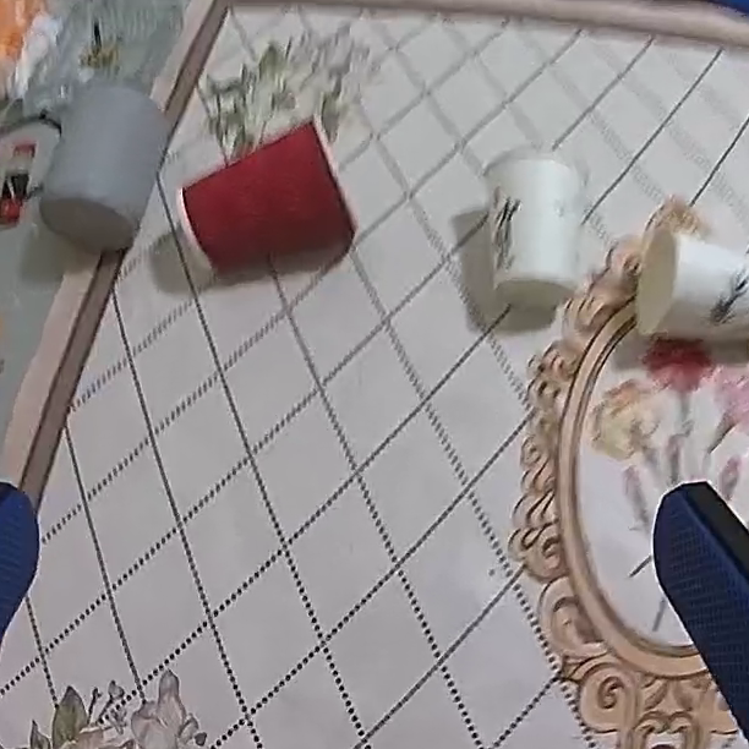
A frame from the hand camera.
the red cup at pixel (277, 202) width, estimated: 0.07 metres
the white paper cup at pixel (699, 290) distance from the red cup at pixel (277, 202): 0.28 metres
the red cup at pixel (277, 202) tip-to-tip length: 0.11 metres
